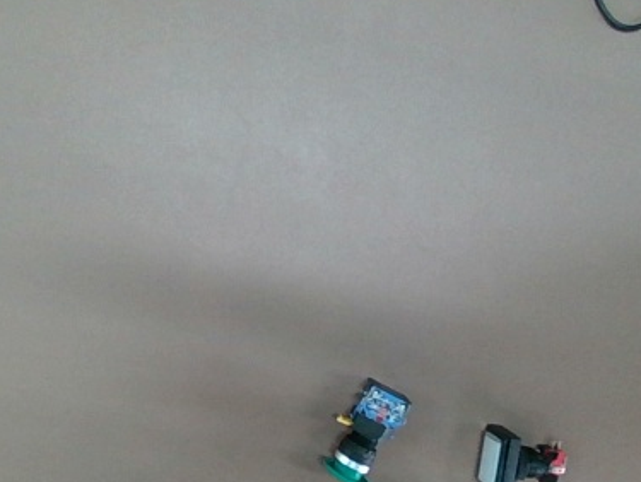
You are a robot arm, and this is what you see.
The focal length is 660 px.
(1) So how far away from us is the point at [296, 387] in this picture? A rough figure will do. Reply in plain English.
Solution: From the lens, the point at [296, 387] is about 20 inches away.
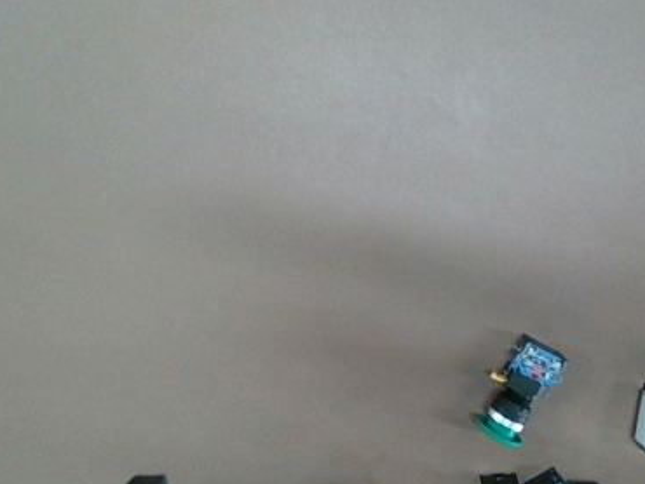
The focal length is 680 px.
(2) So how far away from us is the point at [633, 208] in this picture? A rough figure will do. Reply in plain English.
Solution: From the lens, the point at [633, 208] is about 19 inches away.
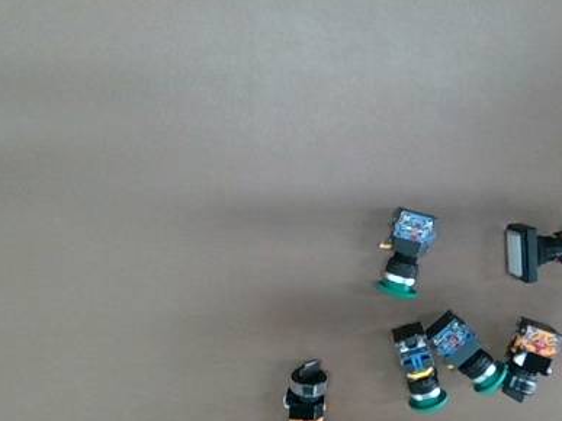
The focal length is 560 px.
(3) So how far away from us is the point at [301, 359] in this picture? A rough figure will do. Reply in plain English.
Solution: From the lens, the point at [301, 359] is about 21 inches away.
